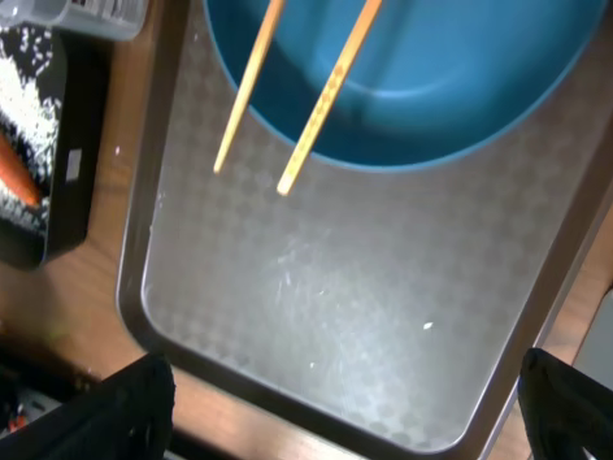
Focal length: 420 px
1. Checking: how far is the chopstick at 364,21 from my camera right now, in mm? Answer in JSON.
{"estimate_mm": 202}
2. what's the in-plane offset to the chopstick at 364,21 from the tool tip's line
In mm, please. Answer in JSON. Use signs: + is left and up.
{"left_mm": -12, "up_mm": 79}
